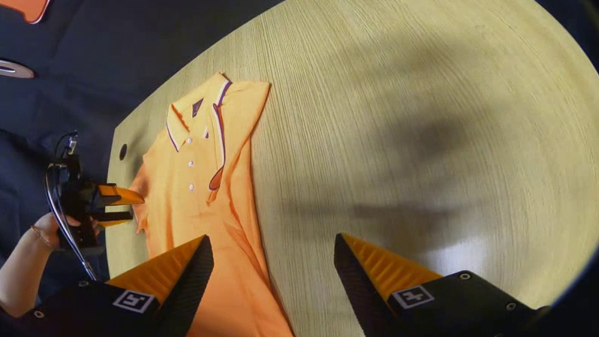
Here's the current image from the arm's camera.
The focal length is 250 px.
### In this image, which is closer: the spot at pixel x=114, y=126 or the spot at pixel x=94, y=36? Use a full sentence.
Of the spot at pixel x=114, y=126 and the spot at pixel x=94, y=36, the shallower in depth is the spot at pixel x=94, y=36.

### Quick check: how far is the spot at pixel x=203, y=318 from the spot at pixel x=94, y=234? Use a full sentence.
Measured point to point, the spot at pixel x=203, y=318 and the spot at pixel x=94, y=234 are 27.0 centimeters apart.

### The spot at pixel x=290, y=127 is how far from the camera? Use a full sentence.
The scene depth at the spot at pixel x=290, y=127 is 28.2 centimeters.

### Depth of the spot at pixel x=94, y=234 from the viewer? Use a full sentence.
The estimated depth of the spot at pixel x=94, y=234 from the camera is 31.9 centimeters.

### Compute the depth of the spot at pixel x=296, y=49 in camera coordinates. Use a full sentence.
The spot at pixel x=296, y=49 lies at roughly 30.6 centimeters from the camera.

